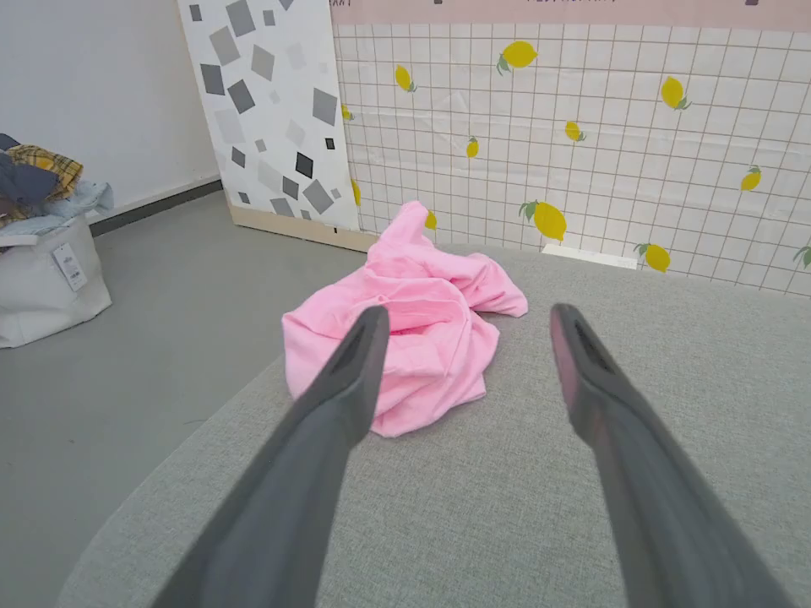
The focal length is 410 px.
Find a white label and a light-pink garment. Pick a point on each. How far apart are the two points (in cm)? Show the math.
White label: at (70, 268), depth ≈ 94.2 cm
Light-pink garment: at (431, 285), depth ≈ 33.2 cm
Difference in the image plane ≈ 87.6 cm
Depth difference = 94.2 - 33.2 = 61.0 cm
Distance = sqrt(difference in the image plane^2 + depth difference^2) = sqrt(87.6^2 + 61.0^2) = 106.7 cm
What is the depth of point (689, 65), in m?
0.740
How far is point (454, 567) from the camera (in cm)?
20.9
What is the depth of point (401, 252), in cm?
33.9
